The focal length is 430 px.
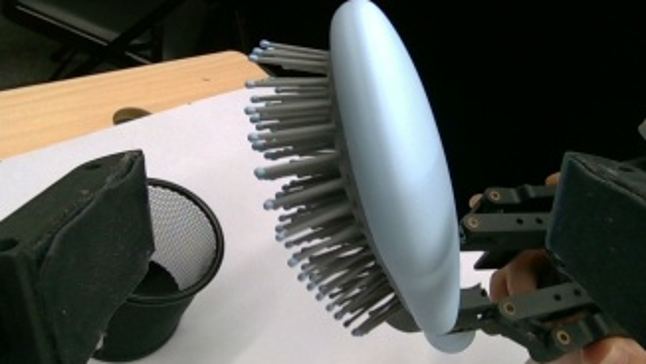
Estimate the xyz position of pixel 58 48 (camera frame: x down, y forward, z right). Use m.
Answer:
(-0.439, 1.385, -0.867)

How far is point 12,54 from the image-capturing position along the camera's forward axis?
1.283 m

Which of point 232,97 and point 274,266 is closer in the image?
point 274,266

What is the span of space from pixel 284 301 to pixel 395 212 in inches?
12.30

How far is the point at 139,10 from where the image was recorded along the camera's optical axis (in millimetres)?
979

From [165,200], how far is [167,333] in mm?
93

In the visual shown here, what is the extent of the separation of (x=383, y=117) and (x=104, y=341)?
0.870ft

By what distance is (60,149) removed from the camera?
38.5cm

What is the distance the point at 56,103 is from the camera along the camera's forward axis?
1.460 feet

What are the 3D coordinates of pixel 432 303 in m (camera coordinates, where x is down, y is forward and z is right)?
(0.034, 0.120, 0.030)

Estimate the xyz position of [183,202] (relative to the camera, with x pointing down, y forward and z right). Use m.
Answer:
(0.014, 0.297, -0.096)

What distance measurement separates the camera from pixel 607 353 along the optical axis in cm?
17.4

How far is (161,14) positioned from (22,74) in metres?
0.735

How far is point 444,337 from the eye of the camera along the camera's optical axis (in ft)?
0.738

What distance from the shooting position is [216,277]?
0.375 m

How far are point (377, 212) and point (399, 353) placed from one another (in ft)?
1.156

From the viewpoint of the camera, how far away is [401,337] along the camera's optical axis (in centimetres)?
42.6

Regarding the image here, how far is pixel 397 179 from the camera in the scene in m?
0.098

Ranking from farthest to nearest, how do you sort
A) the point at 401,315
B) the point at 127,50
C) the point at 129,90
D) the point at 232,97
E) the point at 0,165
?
the point at 127,50 > the point at 232,97 > the point at 129,90 > the point at 0,165 > the point at 401,315

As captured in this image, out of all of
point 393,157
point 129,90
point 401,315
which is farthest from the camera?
point 129,90

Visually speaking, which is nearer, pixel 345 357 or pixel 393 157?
pixel 393 157

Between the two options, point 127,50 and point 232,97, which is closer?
point 232,97

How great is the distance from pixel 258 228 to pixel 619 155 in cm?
89.8
